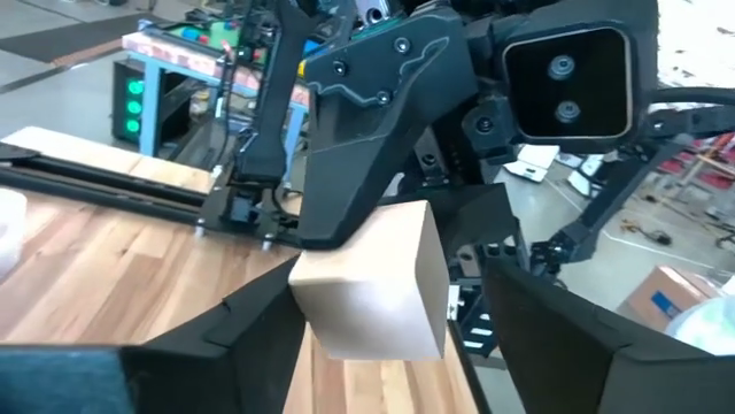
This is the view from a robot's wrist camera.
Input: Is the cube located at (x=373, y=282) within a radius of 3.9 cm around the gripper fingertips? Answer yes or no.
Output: yes
